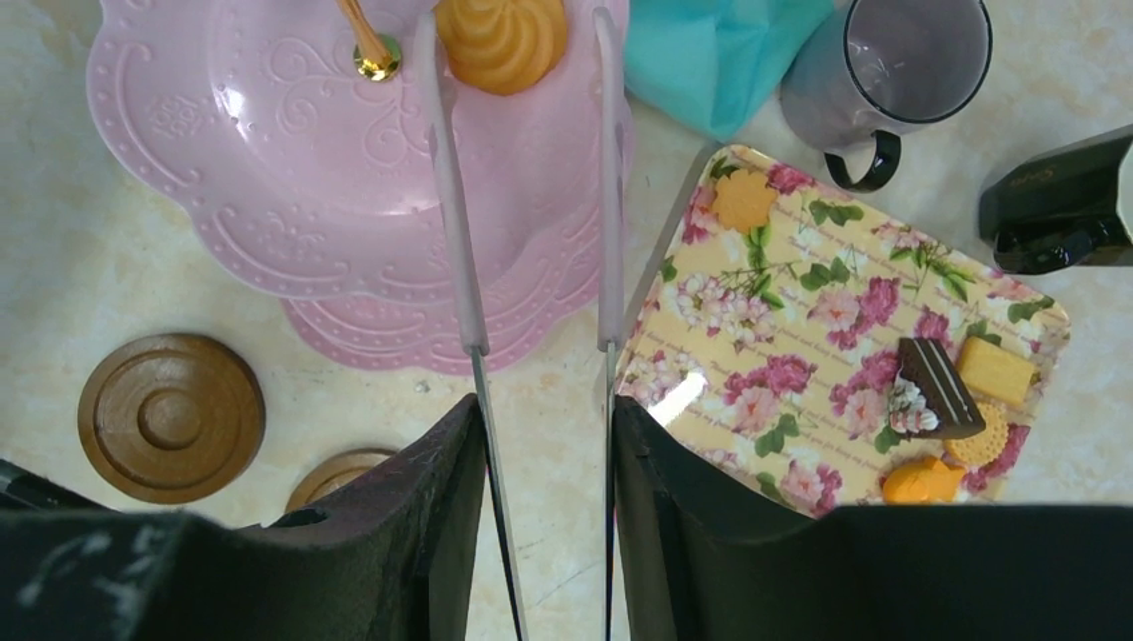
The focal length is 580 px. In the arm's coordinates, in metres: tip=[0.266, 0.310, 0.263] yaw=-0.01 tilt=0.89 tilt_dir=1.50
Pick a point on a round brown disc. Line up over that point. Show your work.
Round brown disc: pixel (171, 403)
Spot straight below the gripper: (526, 362)
Gap right in the picture ≈ -0.226 m
Gap up in the picture ≈ -0.027 m
Picture right, in the arm's axes = (cos(yaw), sin(yaw)) = (cos(-0.01), sin(-0.01)) = (1.000, -0.010)
Picture up, in the arm's axes = (-sin(yaw), cos(yaw)) = (0.010, 1.000)
Move = gap right × picture right + gap up × picture up = -0.226 × (1.000, -0.010) + (-0.027) × (0.010, 1.000) = (-0.226, -0.025) m
New position = tip + move = (0.266, 0.310) + (-0.226, -0.025) = (0.040, 0.285) m
Distance to move = √((-0.226)² + (-0.025)²) = 0.227 m
Lined up already (within 0.02 m)? 0.227 ≥ 0.02, so no
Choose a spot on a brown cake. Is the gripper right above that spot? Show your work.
Brown cake: pixel (934, 413)
Spot straight below the gripper: (526, 362)
Gap right in the picture ≈ 0.265 m
Gap up in the picture ≈ -0.030 m
Picture right, in the arm's axes = (cos(yaw), sin(yaw)) = (cos(-0.01), sin(-0.01)) = (1.000, -0.010)
Picture up, in the arm's axes = (-sin(yaw), cos(yaw)) = (0.010, 1.000)
Move = gap right × picture right + gap up × picture up = 0.265 × (1.000, -0.010) + (-0.030) × (0.010, 1.000) = (0.265, -0.033) m
New position = tip + move = (0.266, 0.310) + (0.265, -0.033) = (0.531, 0.277) m
Distance to move = √(0.265² + (-0.033)²) = 0.267 m
Lined up (within 0.02 m)? 0.267 ≥ 0.02, so no
